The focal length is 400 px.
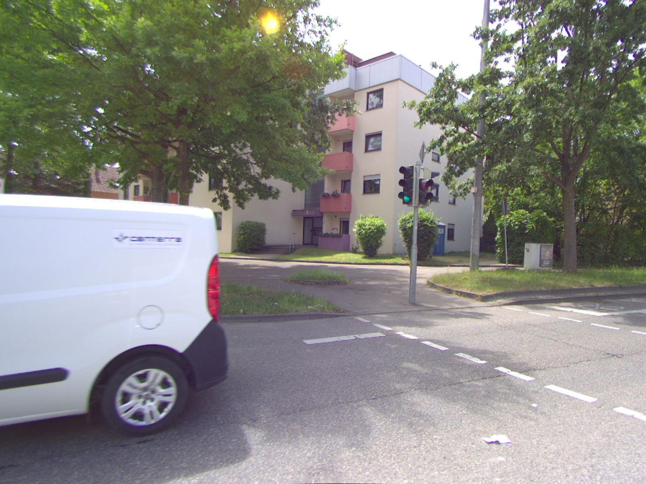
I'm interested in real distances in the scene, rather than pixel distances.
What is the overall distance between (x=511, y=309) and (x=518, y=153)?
16.4ft

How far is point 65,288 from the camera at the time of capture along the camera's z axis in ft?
9.51

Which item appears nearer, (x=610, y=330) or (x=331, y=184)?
(x=610, y=330)

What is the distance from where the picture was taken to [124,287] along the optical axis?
120 inches

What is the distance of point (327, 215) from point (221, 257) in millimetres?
25887

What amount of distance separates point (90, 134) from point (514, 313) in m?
10.2

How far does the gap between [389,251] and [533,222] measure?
26.7ft

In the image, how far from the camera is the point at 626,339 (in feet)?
20.6

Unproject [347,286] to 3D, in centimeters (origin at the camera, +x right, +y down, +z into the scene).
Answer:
(72, 128, 1176)

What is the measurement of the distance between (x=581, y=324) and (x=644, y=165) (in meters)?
17.2

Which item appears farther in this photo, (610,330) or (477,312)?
(477,312)

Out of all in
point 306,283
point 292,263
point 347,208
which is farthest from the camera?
point 347,208

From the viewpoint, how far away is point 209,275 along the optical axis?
3327 mm

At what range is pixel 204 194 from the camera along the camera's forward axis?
1145 inches

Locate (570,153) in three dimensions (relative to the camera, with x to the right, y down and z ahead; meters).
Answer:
(9.64, -3.34, 15.09)

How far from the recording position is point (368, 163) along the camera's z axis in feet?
86.4

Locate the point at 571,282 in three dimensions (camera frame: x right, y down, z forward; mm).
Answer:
(7490, 1186, 11654)

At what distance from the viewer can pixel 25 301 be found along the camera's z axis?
278cm

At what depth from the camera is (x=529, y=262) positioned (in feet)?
53.2

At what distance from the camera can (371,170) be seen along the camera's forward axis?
85.9 feet

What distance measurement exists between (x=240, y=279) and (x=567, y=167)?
15192 millimetres

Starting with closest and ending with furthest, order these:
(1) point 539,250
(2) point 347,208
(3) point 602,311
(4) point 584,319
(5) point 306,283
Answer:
1. (4) point 584,319
2. (3) point 602,311
3. (5) point 306,283
4. (1) point 539,250
5. (2) point 347,208

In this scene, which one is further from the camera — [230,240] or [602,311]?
[602,311]
